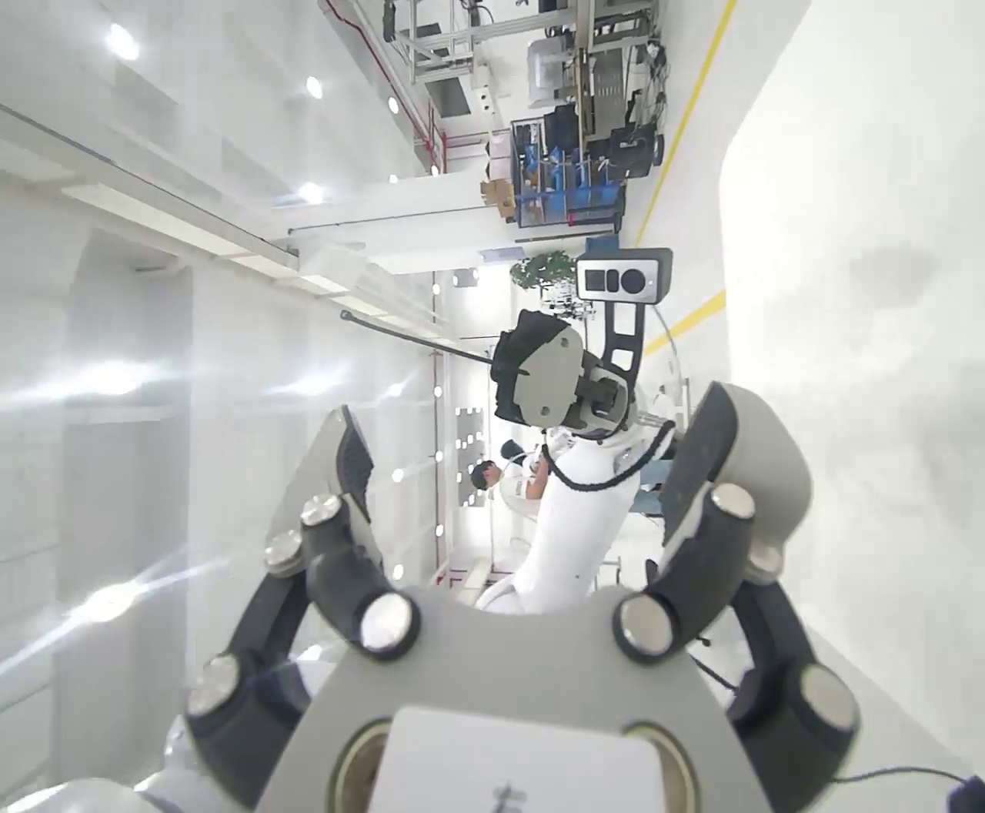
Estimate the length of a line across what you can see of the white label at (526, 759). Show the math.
True size: about 3.6 cm
Edge pixels: (382, 759), (659, 759)
Size in the image = 659 - 382 = 277 px
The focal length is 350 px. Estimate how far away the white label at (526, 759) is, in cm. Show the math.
Distance from the camera = focal length * true size / size in the image = 350 * 3.6 / 277 = 4.5 cm
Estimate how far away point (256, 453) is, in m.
4.337
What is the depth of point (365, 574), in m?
0.069
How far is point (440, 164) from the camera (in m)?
6.778
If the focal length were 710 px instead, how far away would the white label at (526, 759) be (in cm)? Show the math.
Distance from the camera = focal length * true size / size in the image = 710 * 3.6 / 277 = 9.2 cm
